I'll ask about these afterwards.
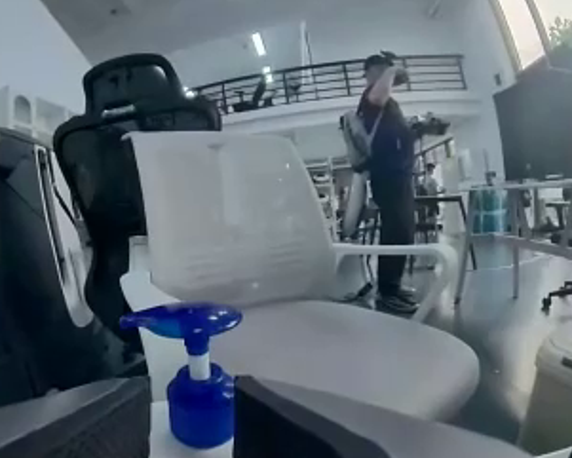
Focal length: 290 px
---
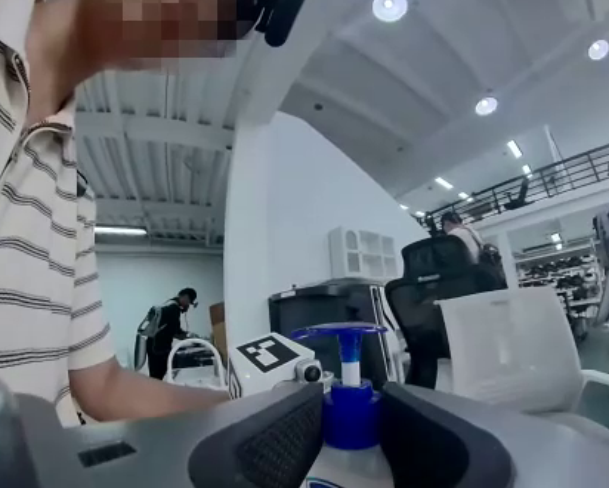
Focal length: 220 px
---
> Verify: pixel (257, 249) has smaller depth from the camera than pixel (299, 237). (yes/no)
Yes
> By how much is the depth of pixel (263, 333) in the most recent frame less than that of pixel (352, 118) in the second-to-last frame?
73 cm
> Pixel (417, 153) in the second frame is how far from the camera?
577 cm
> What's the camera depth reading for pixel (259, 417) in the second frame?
6 cm
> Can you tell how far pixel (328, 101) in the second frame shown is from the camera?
508 cm
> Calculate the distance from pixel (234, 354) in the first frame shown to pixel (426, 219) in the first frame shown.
327 cm
